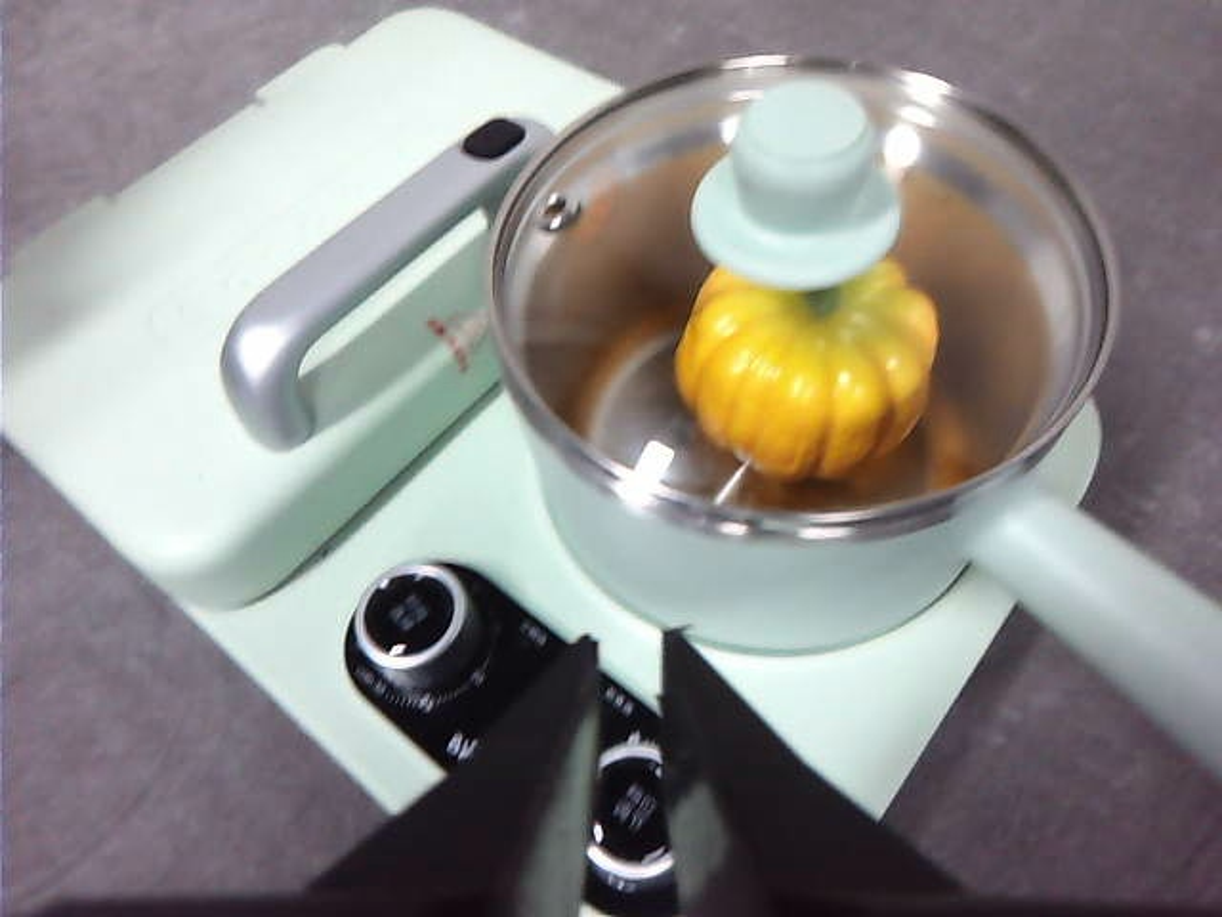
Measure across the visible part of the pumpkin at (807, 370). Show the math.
Real size ≈ 7.8 cm
Edge pixels: (677, 378), (931, 364)
Size in the image = √((931 − 677)² + (378 − 364)²) = 254 px
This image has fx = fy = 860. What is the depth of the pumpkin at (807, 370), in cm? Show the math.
Depth = focal length × real size / size in the image = 860 × 7.8 / 254 = 26.4 cm
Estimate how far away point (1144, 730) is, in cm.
29.4
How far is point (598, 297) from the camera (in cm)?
27.8
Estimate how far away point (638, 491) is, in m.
0.196
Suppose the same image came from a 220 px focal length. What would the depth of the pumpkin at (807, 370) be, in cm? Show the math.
Depth = focal length × real size / size in the image = 220 × 7.8 / 254 = 6.8 cm
